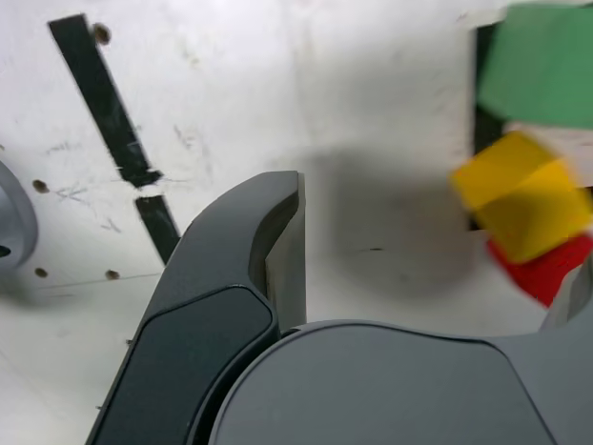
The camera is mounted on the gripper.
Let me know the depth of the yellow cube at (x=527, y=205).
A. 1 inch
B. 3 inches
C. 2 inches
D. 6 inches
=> D
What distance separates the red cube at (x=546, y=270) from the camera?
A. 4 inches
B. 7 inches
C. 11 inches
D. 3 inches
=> B
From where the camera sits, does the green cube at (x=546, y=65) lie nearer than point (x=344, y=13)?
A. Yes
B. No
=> A
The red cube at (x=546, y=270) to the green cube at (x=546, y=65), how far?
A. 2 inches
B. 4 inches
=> B
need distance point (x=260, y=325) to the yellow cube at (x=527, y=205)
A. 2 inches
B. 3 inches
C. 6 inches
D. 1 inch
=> C
